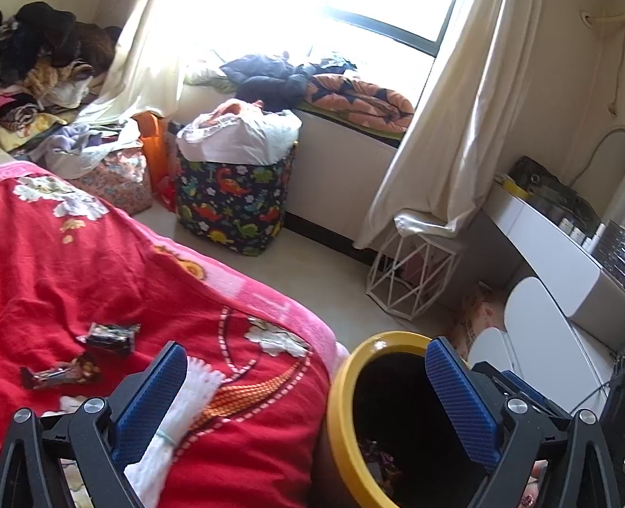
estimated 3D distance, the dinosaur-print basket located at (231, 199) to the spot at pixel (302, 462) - 40 inches.
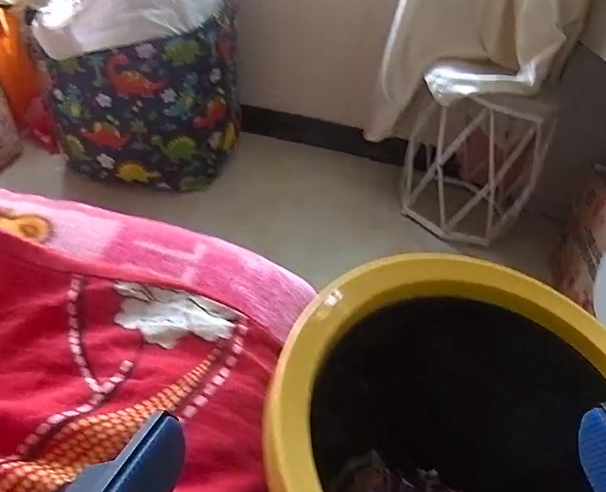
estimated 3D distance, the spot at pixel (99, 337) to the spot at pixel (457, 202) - 48 inches.
